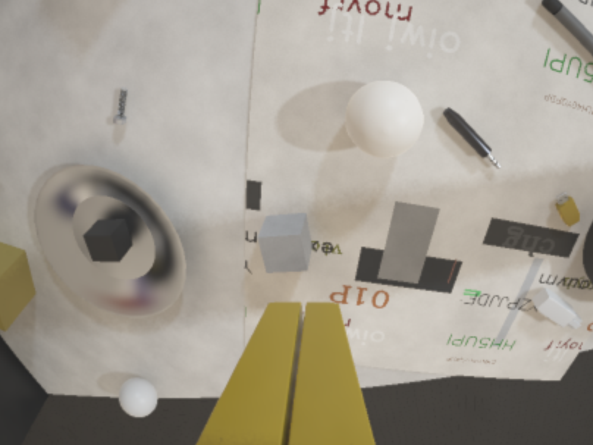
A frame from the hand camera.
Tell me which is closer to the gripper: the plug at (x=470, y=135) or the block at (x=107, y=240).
the plug
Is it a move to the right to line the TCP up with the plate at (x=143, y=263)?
no
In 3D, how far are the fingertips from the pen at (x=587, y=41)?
24 cm
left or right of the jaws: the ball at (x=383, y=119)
right
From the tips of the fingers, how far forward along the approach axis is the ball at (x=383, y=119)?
15 cm
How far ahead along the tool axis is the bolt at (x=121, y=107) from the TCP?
19 cm
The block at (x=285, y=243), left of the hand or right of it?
left
